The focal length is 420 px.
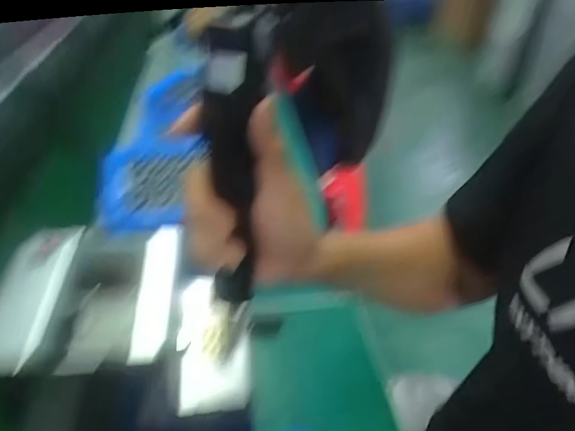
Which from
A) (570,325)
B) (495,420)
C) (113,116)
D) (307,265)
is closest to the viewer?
(570,325)

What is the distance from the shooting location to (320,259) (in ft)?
1.069

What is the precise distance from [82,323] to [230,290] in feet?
0.384

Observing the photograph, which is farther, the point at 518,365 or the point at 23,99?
the point at 23,99

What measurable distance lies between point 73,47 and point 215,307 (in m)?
0.790

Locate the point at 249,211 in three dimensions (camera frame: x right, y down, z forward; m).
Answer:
(-0.024, -0.002, 0.271)

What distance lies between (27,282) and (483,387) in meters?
0.404

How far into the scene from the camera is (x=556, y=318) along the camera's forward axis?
23.4 centimetres

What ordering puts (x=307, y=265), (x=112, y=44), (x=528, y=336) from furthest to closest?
(x=112, y=44)
(x=307, y=265)
(x=528, y=336)

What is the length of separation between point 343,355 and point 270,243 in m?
0.228

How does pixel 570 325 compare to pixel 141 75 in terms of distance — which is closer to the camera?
pixel 570 325

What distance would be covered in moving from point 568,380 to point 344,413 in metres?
0.286

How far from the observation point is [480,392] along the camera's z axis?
391 mm

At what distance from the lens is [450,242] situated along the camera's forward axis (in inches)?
15.77

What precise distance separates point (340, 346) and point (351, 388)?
2.06 inches

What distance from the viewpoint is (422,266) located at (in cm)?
39.7

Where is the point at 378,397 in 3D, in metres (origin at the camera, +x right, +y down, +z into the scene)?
(0.104, 0.207, 0.477)

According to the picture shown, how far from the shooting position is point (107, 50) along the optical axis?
83.3 cm

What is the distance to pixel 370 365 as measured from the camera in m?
0.474

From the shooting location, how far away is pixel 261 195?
0.876 ft

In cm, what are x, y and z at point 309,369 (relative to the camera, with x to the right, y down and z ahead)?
(2.3, 16.6, 45.1)

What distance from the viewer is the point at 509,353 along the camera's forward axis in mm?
385

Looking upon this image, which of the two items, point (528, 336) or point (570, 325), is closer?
point (570, 325)
